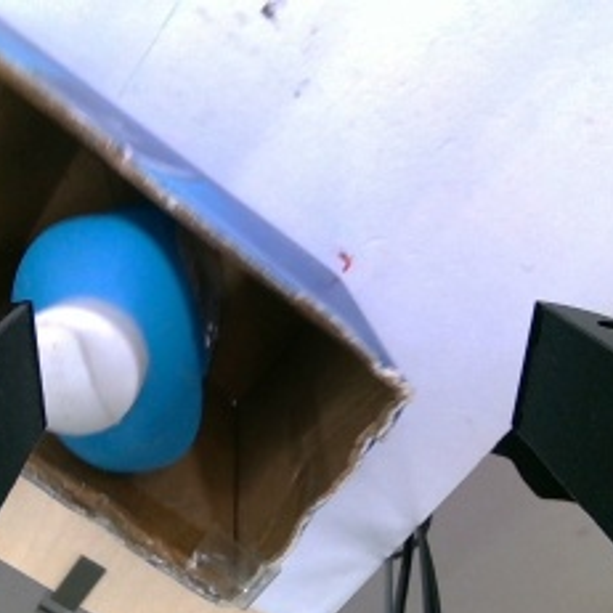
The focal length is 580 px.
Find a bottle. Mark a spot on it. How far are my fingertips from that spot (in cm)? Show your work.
Where the fingertips would meet: pixel (277, 356), depth ~ 11.4 cm
Bottle: pixel (104, 272), depth ~ 15.6 cm
Ahead = object depth - fingertip depth = 15.6 - 11.4 = 4.2 cm
Right of the fingertips ~ -4.3 cm
Down from the fingertips ~ -2.0 cm
Straight-line distance = sqrt(ahead**2 + right**2 + down**2) = sqrt(4.2**2 + (-4.3)**2 + (-2.0)**2) = 6.3 cm
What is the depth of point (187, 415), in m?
0.176
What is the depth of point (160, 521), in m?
0.199
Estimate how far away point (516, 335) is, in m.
0.332
